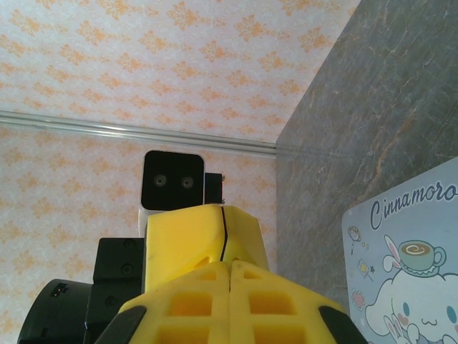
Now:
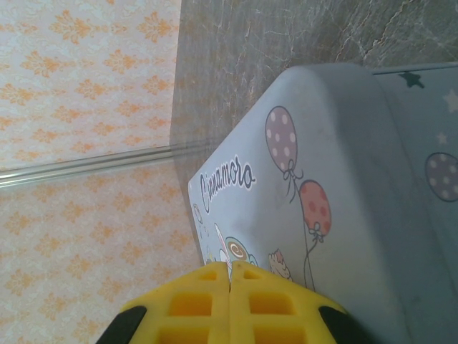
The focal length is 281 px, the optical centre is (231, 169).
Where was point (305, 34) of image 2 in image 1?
out of view
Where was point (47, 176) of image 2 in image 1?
[171, 140]
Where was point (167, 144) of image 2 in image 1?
[273, 142]
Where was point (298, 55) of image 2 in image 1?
out of view
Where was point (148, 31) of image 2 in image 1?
[305, 42]
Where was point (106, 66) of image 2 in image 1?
[258, 63]
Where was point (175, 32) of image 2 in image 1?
[327, 47]
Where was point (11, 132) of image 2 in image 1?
[164, 98]
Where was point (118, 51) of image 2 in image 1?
[273, 53]
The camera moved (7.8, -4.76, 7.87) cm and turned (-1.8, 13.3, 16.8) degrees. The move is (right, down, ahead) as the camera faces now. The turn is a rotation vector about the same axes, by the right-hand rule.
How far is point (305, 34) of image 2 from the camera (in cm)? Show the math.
Same point in image 1: out of view, so can't triangulate
Estimated depth ~ 16.9 cm
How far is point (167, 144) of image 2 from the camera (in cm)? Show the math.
Same point in image 1: (273, 142)
Lens distortion: small
Corrected for the turn = (273, 142) rotated by (1.8, -13.3, -16.8) degrees = (197, 132)
Parallax in x = 197 - 167 = 30 px
Pixels from centre = 197 - 231 = -34 px
Depth = (focal length * move right - pixels from centre * move ahead) / parallax = (281 * 7.8 - (-34) * 7.87) / 30 = (2191.8 - (-267.58)) / 30 = 2459.38 / 30 = 82.0 cm
